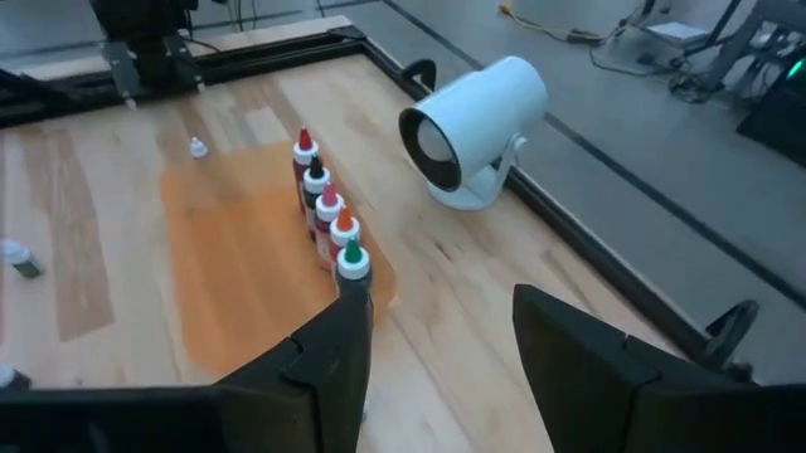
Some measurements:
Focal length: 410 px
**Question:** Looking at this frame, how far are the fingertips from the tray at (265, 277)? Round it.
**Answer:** 0.38 meters.

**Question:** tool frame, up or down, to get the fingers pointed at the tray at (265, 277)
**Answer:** Down.

